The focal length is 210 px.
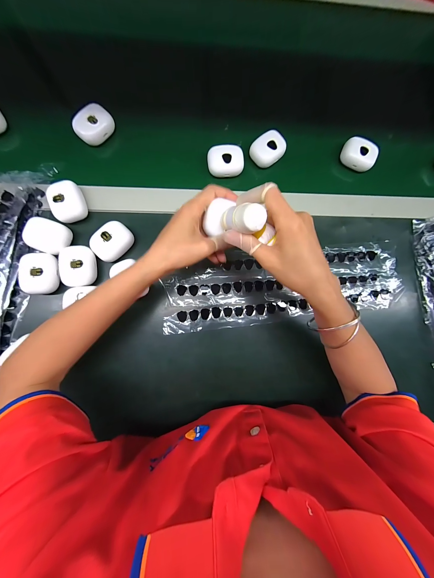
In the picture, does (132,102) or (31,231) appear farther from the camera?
(132,102)

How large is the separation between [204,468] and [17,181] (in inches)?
17.86

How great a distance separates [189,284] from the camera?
332 millimetres

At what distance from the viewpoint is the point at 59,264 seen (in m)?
0.30

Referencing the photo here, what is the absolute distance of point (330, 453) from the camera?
20.0cm

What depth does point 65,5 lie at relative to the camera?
1.460 ft

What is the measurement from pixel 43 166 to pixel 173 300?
0.29 metres

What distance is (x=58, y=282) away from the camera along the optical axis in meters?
0.30

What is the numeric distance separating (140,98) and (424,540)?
26.46 inches

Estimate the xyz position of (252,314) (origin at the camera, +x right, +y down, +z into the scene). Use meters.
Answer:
(0.058, 0.041, 0.340)

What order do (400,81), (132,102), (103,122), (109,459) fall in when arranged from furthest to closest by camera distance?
(400,81)
(132,102)
(103,122)
(109,459)

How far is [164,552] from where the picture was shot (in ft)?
0.44

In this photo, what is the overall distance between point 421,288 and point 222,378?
37.9 centimetres

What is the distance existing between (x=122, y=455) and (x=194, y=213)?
0.868 feet

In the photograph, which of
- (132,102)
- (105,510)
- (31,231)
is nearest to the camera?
(105,510)

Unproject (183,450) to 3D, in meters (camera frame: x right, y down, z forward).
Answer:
(-0.034, 0.164, 0.211)

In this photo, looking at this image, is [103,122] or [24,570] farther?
[103,122]

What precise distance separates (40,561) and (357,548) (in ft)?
0.66

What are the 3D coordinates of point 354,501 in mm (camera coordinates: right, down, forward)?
(109, 169, 164)

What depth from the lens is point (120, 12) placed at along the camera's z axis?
0.48 meters

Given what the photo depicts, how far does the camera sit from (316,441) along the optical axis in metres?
0.21

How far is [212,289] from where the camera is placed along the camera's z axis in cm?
33.5

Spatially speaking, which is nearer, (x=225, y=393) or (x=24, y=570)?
(x=24, y=570)
